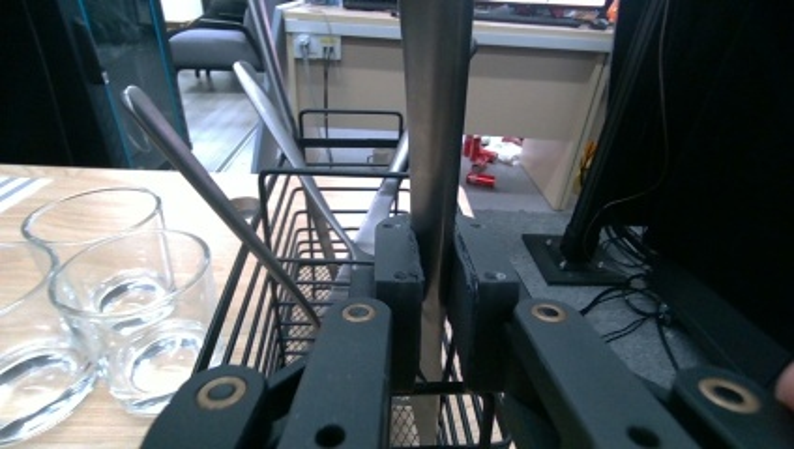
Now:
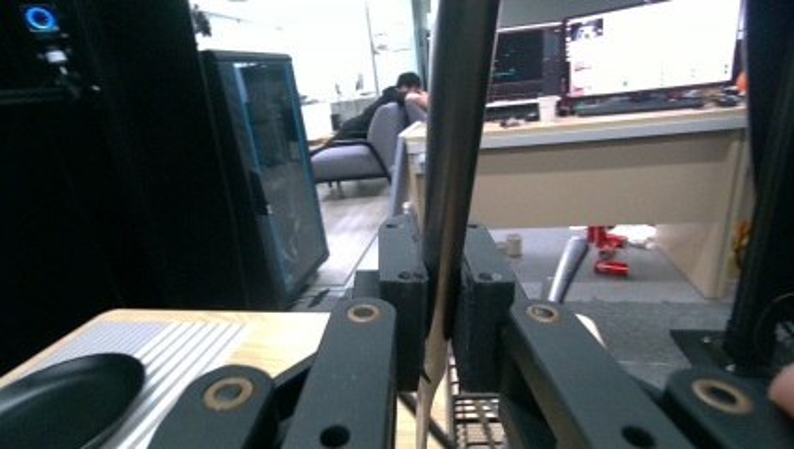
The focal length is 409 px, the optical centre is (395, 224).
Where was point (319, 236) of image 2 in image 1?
[179, 128]
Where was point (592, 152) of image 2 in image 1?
[478, 58]
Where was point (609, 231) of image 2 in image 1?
[483, 147]
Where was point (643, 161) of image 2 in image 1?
[521, 74]
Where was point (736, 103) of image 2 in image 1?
[606, 27]
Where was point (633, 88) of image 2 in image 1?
[522, 2]
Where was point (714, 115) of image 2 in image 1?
[587, 35]
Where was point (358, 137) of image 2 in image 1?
[232, 20]
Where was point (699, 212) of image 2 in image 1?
[560, 130]
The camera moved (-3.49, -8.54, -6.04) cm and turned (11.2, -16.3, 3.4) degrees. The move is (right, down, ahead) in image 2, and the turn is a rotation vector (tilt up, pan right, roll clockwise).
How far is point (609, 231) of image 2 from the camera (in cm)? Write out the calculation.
In image 1: (483, 147)
Lens distortion: small
With the camera's turn undone = (483, 147) rotated by (-11.2, 16.3, -3.4) degrees = (611, 215)
Parallax in y = 215 - 231 = -16 px
Pixels from centre = 215 - 224 = -9 px
Depth = (focal length * move down - pixels from centre * move ahead) / parallax = (409 * (-8.54) - (-9) * (-6.04)) / (-16) = (-3492.86 - 54.36) / (-16) = -3547.22 / (-16) = 221.7 cm
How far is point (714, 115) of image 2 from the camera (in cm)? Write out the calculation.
In image 1: (587, 35)
Lens distortion: small
With the camera's turn undone = (587, 35) rotated by (-11.2, 16.3, -3.4) degrees = (720, 84)
Parallax in y = 84 - 115 = -31 px
Pixels from centre = 84 - 224 = -140 px
Depth = (focal length * move down - pixels from centre * move ahead) / parallax = (409 * (-8.54) - (-140) * (-6.04)) / (-31) = (-3492.86 - 845.6) / (-31) = -4338.46 / (-31) = 140.0 cm
